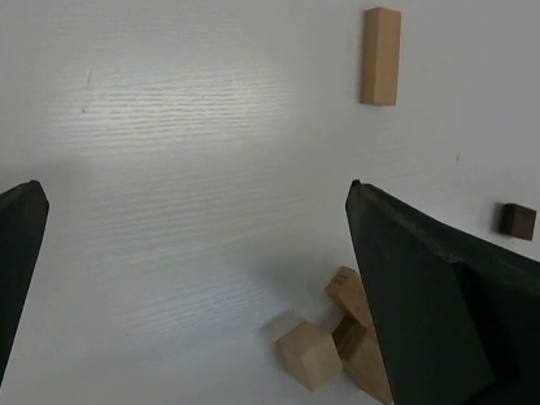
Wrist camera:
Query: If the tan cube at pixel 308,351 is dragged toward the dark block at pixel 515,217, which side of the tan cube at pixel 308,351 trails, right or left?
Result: Left
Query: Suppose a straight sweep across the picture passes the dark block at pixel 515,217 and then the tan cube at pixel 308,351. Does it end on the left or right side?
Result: Left
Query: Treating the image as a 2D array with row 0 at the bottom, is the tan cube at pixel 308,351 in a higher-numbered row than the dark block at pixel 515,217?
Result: No
